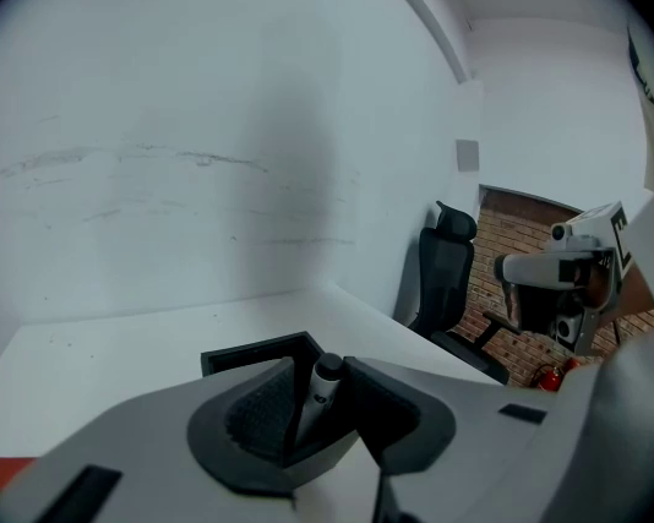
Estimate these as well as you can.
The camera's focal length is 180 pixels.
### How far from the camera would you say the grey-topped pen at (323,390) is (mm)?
~88 millimetres

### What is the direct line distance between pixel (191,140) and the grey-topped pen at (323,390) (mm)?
~384 millimetres

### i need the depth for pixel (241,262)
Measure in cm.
~36.1 centimetres

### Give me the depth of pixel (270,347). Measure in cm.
~12.4 centimetres

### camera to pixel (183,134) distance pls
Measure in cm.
~22.2 centimetres

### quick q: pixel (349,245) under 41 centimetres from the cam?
no

